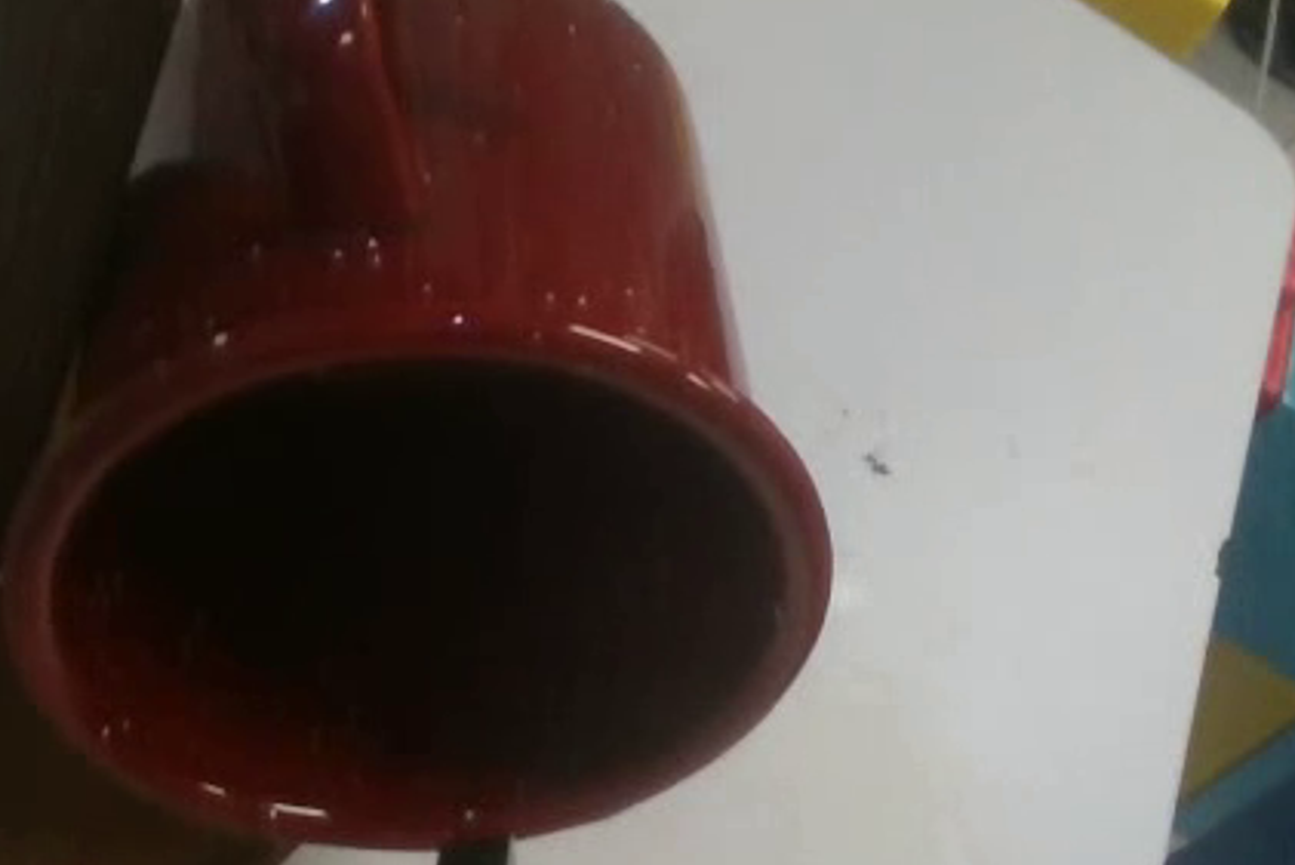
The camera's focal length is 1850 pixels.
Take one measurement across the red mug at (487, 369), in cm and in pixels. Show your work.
Real size ≈ 11.7 cm
Edge pixels: (323, 840), (614, 6)
Size in pixels = √((614 - 323)² + (840 - 6)²) = 883 px
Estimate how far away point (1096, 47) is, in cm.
55.8
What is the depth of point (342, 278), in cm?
19.7
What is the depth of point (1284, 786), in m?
0.851
